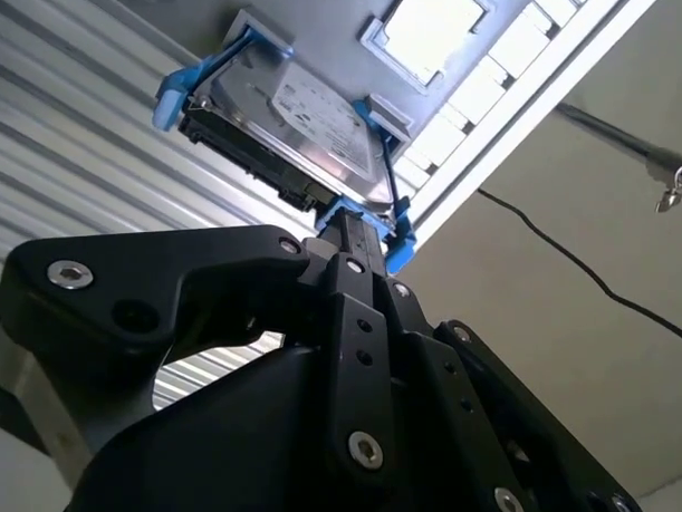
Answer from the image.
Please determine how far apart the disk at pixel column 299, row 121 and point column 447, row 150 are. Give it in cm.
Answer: 16.4
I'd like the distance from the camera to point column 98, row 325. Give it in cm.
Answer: 6.6
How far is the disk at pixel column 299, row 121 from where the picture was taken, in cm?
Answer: 20.2
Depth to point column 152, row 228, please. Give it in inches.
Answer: 14.5
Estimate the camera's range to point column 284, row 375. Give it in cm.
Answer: 8.3
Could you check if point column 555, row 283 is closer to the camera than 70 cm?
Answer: no
